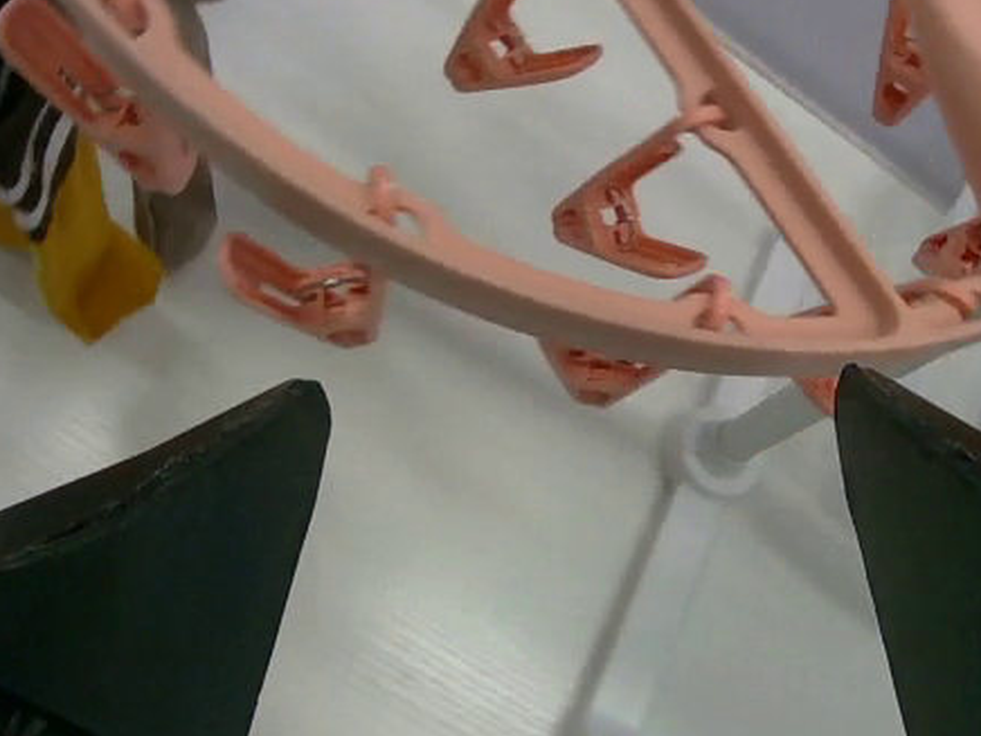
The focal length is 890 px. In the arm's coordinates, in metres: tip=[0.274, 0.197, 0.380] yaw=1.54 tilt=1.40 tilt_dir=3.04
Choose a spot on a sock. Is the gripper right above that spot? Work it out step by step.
Sock: at (97, 275)
Where the gripper would land: (360, 645)
Gap right in the picture ≈ -0.146 m
Gap up in the picture ≈ 0.148 m
Picture right, in the arm's axes = (cos(yaw), sin(yaw)) = (cos(1.54), sin(1.54)) = (0.031, 1.000)
Picture up, in the arm's axes = (-sin(yaw), cos(yaw)) = (-1.000, 0.031)
Move = gap right × picture right + gap up × picture up = -0.146 × (0.031, 1.000) + 0.148 × (-1.000, 0.031) = (-0.153, -0.141) m
Goal = tip + move = (0.274, 0.197) + (-0.153, -0.141) = (0.121, 0.056) m
Distance to move = √((-0.153)² + (-0.141)²) = 0.208 m
Lined up (within 0.02 m)? 0.208 ≥ 0.02, so no
